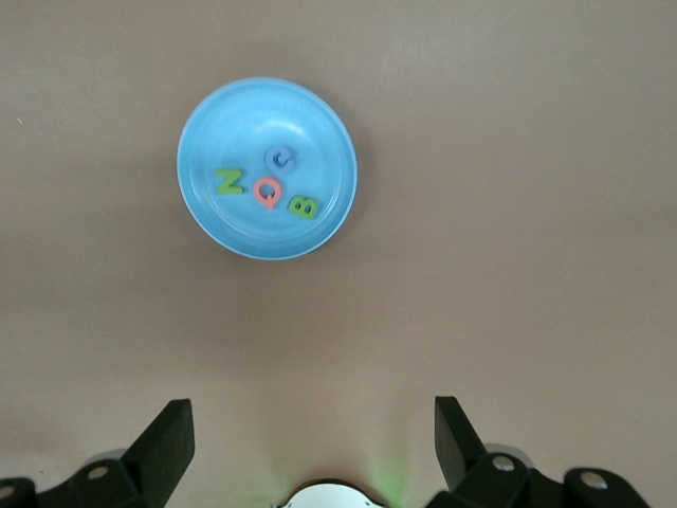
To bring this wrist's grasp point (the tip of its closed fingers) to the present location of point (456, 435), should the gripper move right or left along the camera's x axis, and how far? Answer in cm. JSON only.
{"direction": "right", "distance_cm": 4.5}

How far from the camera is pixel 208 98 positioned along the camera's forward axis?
1.378 ft

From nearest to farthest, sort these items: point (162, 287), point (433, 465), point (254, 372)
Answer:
point (162, 287) → point (254, 372) → point (433, 465)

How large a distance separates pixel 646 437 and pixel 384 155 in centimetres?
57.2

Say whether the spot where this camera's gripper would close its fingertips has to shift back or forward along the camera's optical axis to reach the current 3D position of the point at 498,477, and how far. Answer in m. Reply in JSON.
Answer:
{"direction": "back", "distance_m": 0.066}

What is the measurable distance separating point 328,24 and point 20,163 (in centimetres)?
39.0

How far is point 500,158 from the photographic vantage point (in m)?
0.460

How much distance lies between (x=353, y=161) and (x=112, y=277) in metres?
0.347

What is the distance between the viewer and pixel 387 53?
425 mm

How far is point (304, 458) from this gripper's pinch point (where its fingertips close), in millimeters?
533

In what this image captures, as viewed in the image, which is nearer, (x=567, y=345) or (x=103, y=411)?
(x=567, y=345)

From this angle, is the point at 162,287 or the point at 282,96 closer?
the point at 282,96

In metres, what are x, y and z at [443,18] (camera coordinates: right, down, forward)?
(0.104, -0.241, 0.412)

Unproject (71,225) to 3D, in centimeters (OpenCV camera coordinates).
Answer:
(-33.4, -3.7, 50.2)

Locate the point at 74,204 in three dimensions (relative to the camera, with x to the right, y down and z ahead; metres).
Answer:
(-0.323, -0.062, 0.493)

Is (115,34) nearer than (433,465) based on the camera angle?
Yes

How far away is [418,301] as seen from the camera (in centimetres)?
52.7

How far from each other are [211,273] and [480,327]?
0.358 meters

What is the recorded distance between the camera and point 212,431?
0.615 metres

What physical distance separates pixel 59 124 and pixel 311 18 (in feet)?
1.005

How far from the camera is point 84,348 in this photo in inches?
22.35

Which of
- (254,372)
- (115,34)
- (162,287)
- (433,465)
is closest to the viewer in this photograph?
(115,34)

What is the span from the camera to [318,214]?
18.91 inches

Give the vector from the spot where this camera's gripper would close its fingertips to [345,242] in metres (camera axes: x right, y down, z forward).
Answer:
(0.016, -0.075, 0.338)

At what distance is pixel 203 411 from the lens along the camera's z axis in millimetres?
601

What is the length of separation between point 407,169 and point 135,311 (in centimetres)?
39.8

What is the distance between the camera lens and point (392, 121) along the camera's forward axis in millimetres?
449
